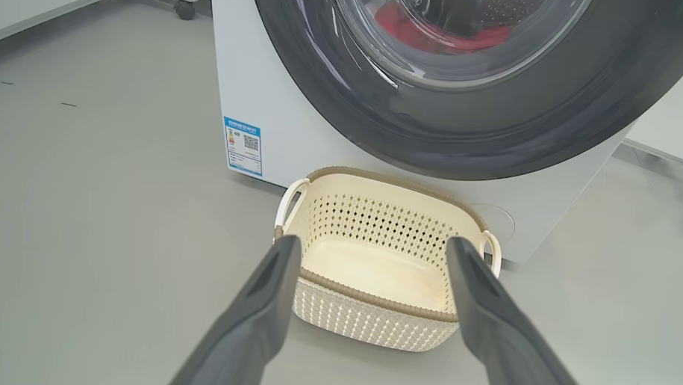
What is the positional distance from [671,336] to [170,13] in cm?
158.8

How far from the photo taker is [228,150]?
2.253ft

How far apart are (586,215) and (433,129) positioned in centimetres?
62.8

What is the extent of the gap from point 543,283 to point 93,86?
1.07m

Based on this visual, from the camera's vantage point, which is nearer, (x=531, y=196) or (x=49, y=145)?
(x=531, y=196)

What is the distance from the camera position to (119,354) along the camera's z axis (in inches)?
18.54

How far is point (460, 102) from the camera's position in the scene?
1.471 ft

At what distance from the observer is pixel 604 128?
328mm

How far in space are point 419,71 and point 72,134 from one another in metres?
0.69

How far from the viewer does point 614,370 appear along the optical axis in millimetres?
545

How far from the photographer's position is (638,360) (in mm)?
564

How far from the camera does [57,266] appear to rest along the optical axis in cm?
55.0

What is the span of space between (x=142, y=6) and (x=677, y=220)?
1.74 meters

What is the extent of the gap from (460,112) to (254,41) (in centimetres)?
30.3

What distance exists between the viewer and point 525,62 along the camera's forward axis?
418mm

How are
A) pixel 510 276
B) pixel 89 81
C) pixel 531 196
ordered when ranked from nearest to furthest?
pixel 531 196 < pixel 510 276 < pixel 89 81

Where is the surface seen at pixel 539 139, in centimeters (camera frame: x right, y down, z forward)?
(21.4, -5.8, 37.8)

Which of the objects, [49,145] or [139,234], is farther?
[49,145]

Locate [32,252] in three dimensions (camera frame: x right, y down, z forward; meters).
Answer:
(-0.450, 0.088, 0.560)

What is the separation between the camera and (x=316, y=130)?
59.5cm

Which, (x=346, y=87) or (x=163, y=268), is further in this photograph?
(x=163, y=268)

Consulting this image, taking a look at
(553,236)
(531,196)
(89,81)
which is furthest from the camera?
(89,81)

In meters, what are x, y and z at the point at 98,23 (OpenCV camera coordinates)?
(-0.693, -0.484, 1.119)
